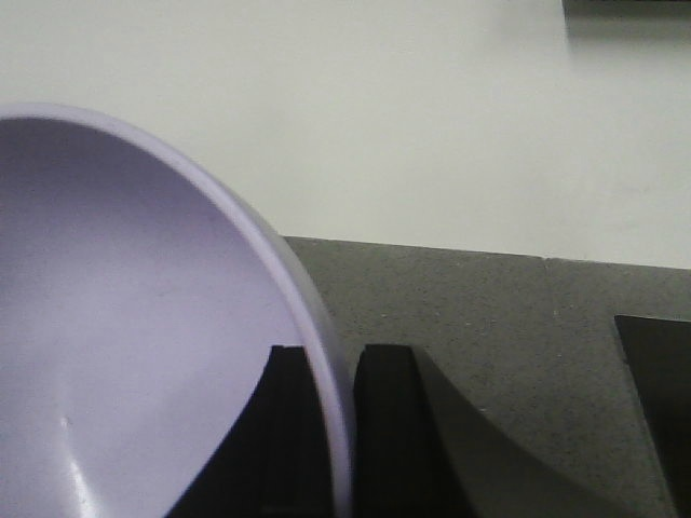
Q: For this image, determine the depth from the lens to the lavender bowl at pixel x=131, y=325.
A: About 7 in.
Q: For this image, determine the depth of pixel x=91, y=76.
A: About 26 in.
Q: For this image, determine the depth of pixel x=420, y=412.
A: About 4 in.
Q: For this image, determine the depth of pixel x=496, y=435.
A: About 3 in.
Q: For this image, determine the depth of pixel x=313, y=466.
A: About 3 in.
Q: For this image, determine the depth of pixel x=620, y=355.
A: About 21 in.
